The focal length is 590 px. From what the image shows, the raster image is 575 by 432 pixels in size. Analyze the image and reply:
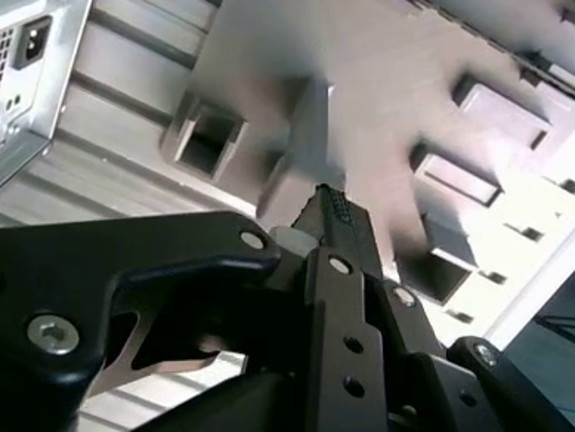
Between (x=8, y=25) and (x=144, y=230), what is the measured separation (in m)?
0.176

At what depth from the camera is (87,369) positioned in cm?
7.2

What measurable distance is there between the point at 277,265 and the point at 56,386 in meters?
0.060

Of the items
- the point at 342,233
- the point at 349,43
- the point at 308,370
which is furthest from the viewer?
the point at 349,43

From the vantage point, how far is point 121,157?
1.256 feet

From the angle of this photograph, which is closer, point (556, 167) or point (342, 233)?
point (342, 233)

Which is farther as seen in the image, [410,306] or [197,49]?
[197,49]

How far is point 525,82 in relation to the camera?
34.0 centimetres

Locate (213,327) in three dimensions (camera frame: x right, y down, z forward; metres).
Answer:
(-0.014, 0.022, 0.113)

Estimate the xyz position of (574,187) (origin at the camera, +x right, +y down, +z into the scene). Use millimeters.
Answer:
(186, -18, 378)

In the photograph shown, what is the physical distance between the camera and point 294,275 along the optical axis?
12.3cm

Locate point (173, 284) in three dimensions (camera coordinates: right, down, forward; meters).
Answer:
(-0.019, 0.012, 0.100)

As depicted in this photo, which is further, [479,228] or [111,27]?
[479,228]

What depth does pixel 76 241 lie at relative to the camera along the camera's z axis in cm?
9.3

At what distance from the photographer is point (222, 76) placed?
349mm

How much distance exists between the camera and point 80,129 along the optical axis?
1.230 feet

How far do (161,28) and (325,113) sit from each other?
11.4 cm

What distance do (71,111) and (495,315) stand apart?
32.4cm

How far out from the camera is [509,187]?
0.372 m

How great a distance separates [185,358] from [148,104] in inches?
11.00

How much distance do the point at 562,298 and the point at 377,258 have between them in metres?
1.410

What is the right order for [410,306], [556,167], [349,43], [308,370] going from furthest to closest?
[556,167] → [349,43] → [410,306] → [308,370]

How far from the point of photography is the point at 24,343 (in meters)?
0.070
